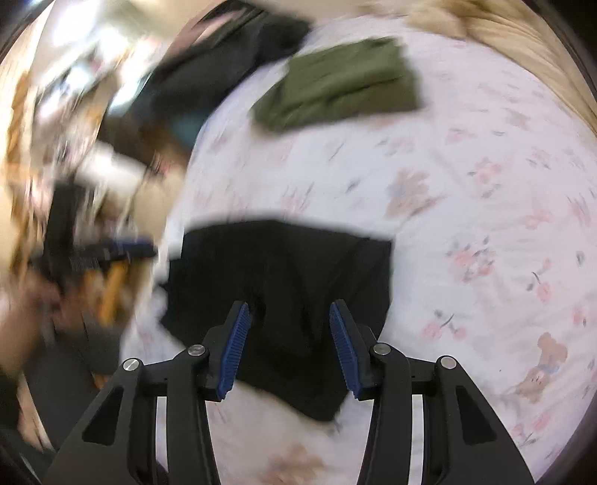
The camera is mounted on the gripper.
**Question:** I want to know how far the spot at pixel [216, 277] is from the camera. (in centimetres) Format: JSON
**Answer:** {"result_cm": 25.3}

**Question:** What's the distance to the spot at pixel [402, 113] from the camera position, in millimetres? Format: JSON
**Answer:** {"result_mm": 292}

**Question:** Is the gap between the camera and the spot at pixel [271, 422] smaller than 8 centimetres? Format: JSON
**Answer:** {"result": false}

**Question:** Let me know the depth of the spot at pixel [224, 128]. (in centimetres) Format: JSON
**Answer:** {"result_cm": 48.7}

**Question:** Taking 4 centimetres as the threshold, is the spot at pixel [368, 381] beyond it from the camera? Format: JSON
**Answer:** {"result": true}

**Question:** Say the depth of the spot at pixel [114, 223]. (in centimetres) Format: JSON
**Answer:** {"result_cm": 179.8}

